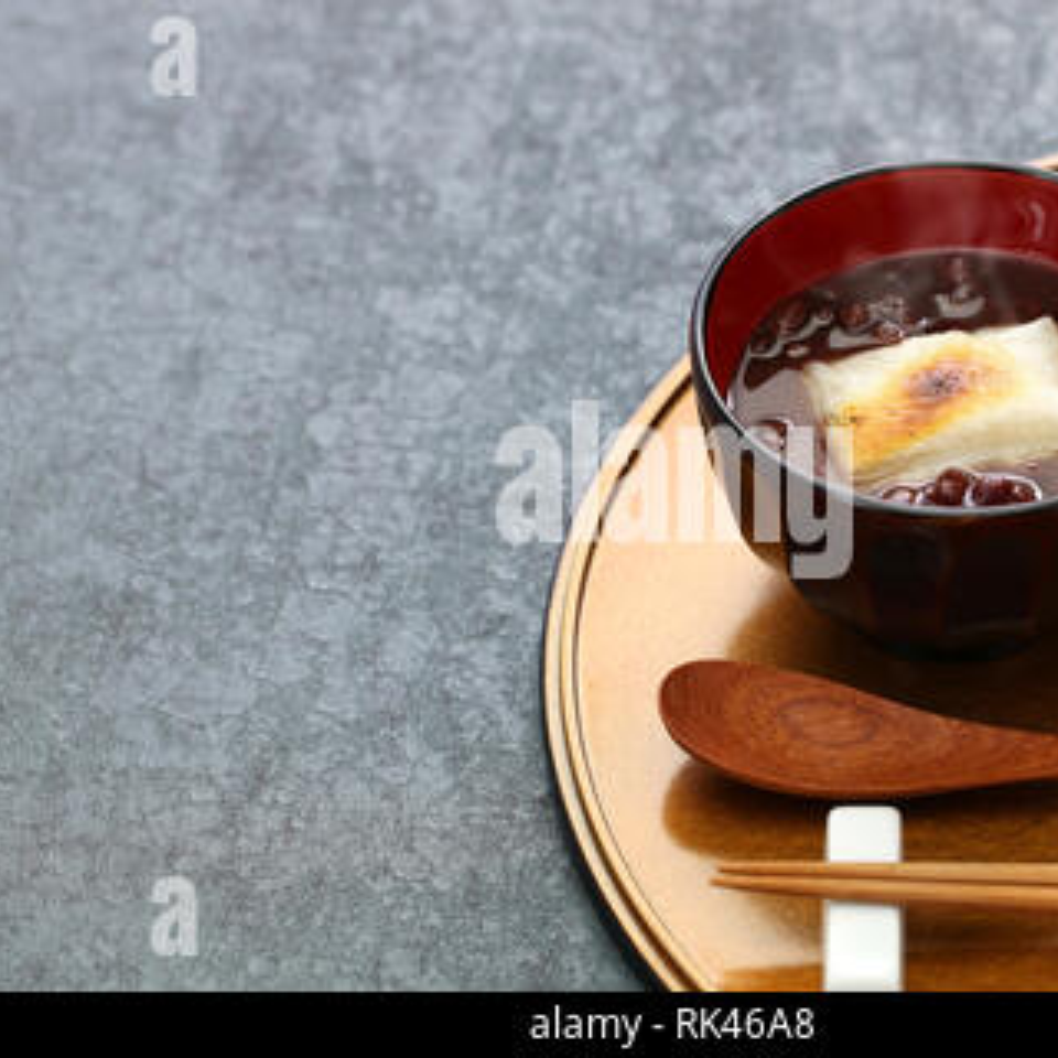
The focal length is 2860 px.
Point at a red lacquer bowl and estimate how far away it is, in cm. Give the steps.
Pixel: (924, 540)
Opposite edges: (950, 163), (950, 652)
Apparent size = 652 − 163 = 489 px
True size ≈ 10.5 cm
Distance from the camera = focal length × true size ÷ apparent size = 2860 × 10.5 ÷ 489 = 61.4 cm
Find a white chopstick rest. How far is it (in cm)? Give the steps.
Pixel: (864, 920)
Opposite edges: (861, 990), (864, 805)
Apparent size = √((864 − 861)² + (990 − 805)²) = 185 px
True size ≈ 3.8 cm
Distance from the camera = focal length × true size ÷ apparent size = 2860 × 3.8 ÷ 185 = 58.7 cm
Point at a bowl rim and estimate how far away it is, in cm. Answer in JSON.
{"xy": [967, 514], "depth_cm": 57.9}
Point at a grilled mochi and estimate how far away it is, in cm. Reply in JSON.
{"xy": [953, 405], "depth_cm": 62.0}
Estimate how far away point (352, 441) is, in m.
0.820
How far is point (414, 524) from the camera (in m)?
0.792
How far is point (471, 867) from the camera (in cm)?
69.5
